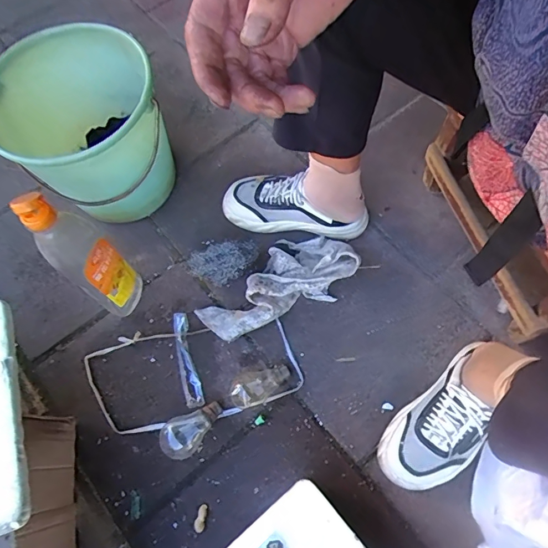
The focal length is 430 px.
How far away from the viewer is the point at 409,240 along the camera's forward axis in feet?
2.478

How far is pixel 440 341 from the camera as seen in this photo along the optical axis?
67.5 cm

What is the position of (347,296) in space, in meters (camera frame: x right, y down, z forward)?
(0.124, 0.038, 0.715)

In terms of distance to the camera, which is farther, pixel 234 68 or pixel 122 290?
pixel 122 290

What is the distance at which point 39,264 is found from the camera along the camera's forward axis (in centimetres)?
78.0

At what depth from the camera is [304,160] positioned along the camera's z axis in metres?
0.843

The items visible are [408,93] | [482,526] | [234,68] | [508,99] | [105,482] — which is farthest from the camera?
[408,93]

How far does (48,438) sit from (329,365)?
40.9 cm

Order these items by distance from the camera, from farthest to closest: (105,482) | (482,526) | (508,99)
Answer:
(105,482) → (482,526) → (508,99)

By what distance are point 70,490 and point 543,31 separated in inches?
28.16

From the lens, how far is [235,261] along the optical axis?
69.2 centimetres

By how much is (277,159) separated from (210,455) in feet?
1.789

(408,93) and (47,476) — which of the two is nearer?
(47,476)

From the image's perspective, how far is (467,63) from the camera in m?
0.467

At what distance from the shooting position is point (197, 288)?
742 millimetres

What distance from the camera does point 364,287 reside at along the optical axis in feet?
2.362

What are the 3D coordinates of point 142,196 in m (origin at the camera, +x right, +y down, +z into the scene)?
(-0.221, -0.129, 0.737)

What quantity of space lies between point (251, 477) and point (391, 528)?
20.5 cm

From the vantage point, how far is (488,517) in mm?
549

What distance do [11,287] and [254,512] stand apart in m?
0.558

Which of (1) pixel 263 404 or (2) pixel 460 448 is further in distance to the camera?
(1) pixel 263 404

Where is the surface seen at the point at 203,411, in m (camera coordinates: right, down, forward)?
(-0.104, 0.205, 0.638)

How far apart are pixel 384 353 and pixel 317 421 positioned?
0.150 meters
